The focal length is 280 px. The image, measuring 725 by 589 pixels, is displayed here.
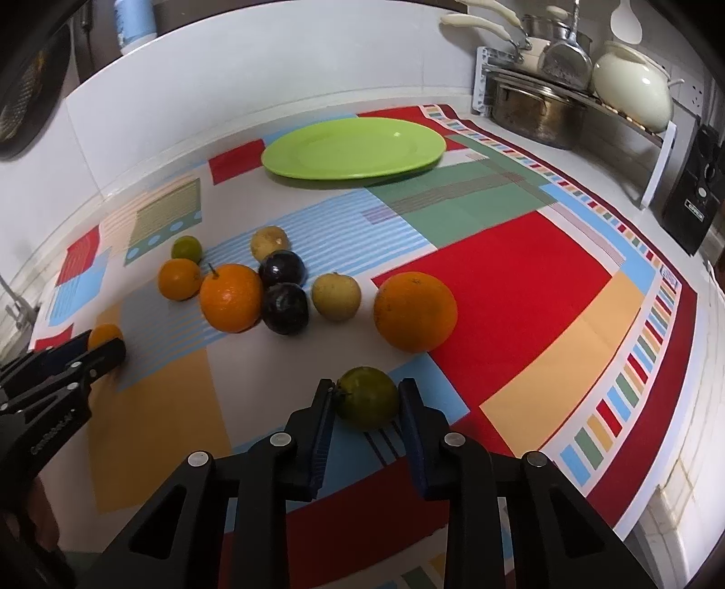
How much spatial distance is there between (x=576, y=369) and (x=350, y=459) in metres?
0.132

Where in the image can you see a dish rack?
(627,118)

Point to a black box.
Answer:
(693, 204)

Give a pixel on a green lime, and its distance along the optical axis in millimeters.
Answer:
[187, 248], 177 millimeters

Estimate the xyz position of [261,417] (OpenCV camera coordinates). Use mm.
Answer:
(-51, 52, 122)

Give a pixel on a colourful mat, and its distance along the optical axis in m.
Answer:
(521,272), 0.170 m

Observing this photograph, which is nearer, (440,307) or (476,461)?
(476,461)

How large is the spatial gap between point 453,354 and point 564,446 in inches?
3.13

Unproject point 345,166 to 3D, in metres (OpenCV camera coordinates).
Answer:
(-0.022, -0.152, 0.265)

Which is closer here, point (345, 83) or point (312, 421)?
point (312, 421)

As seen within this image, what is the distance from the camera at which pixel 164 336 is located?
152 mm

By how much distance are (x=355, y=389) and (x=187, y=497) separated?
0.075 m

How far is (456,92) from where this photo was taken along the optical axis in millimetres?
411

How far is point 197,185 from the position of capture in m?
0.287

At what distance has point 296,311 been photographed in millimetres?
137

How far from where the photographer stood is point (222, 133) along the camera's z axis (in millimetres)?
300

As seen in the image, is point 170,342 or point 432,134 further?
point 432,134

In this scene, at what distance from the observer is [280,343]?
0.147 metres

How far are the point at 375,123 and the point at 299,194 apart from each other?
0.197 meters

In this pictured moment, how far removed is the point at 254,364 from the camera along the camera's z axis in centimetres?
14.0

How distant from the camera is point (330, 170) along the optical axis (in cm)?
25.8

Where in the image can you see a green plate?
[354, 147]
